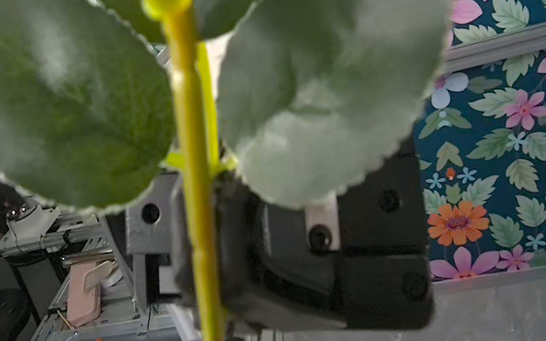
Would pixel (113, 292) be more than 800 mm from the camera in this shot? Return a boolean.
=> true
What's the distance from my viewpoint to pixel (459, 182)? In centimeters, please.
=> 85.3 cm
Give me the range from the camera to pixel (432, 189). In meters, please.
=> 0.861 m
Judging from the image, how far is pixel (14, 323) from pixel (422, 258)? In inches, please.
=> 59.8 in
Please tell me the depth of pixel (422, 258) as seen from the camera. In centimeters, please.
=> 15.2 cm
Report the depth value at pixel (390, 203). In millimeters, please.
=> 158 mm
